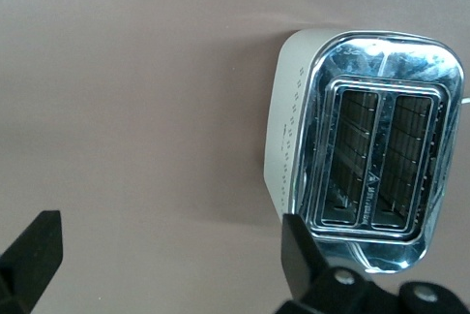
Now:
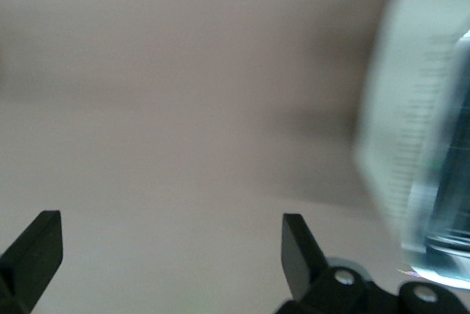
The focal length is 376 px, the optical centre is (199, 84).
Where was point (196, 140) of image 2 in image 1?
[126, 169]
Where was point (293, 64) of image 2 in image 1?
[207, 100]
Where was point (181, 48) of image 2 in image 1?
[112, 87]
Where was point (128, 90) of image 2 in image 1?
[63, 125]
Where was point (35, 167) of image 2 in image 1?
out of view
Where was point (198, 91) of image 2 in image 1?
[127, 124]
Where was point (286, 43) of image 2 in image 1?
[201, 82]
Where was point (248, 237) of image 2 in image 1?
[174, 262]
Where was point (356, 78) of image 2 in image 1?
[259, 110]
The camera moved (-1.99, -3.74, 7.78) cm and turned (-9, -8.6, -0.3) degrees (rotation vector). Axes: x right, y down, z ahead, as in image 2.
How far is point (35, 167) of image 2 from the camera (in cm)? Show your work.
Match in image 1: out of view, so can't triangulate
Estimated depth ≈ 54.5 cm
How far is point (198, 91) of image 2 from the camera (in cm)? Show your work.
Match in image 1: (127, 124)
Lens distortion: small
Corrected for the turn = (127, 124) rotated by (9, 8.6, 0.3) degrees = (185, 64)
Shift in y = 64 − 91 = -27 px
Pixels from centre = 64 − 84 = -20 px
Depth = (focal length × move down − pixels from centre × move ahead) ÷ shift = (376 × (-3.74) − (-20) × 7.78) ÷ (-27) = (-1406.24 − (-155.6)) ÷ (-27) = -1250.64 ÷ (-27) = 46.3 cm
